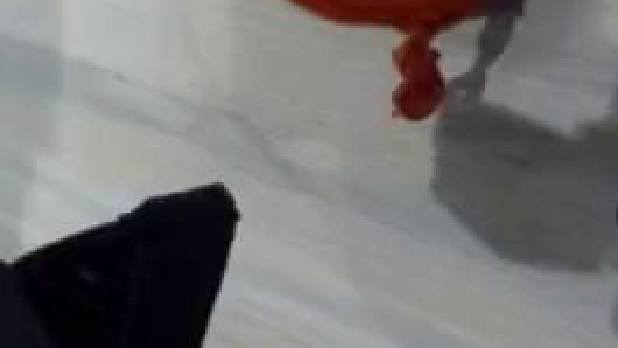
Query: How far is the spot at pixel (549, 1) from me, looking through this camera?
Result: 25.3cm.
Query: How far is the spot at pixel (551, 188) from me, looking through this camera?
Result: 26.9cm.
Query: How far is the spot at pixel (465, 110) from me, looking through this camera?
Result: 28.0cm.
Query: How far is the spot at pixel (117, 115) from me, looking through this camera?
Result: 37.9cm.
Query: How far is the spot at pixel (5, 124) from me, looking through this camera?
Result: 42.6cm.
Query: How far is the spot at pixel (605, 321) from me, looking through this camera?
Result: 27.0cm.
